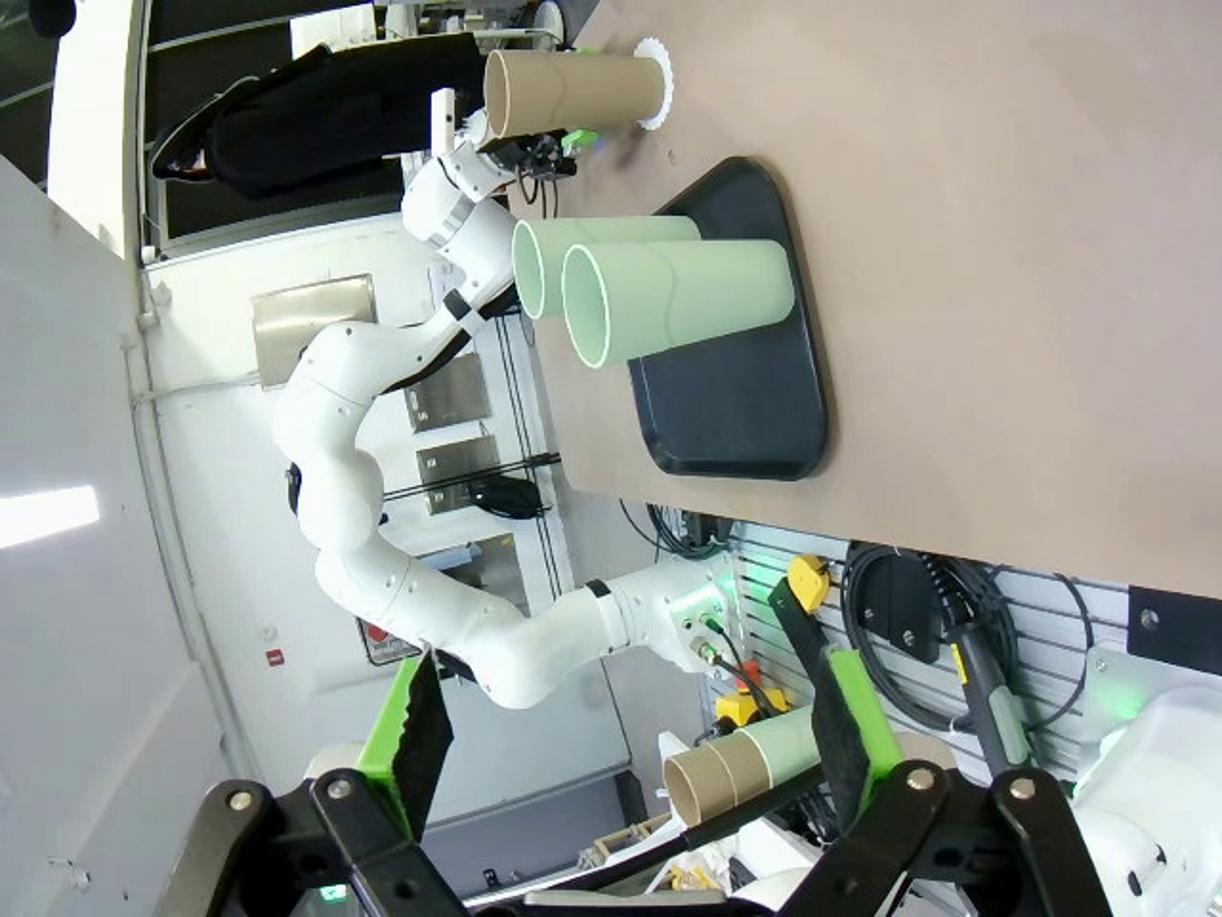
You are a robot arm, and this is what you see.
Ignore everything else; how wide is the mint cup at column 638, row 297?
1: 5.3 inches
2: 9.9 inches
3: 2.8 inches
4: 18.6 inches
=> 3: 2.8 inches
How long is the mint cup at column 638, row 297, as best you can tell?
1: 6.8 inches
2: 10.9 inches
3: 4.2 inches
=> 1: 6.8 inches
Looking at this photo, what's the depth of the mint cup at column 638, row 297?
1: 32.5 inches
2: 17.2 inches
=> 2: 17.2 inches
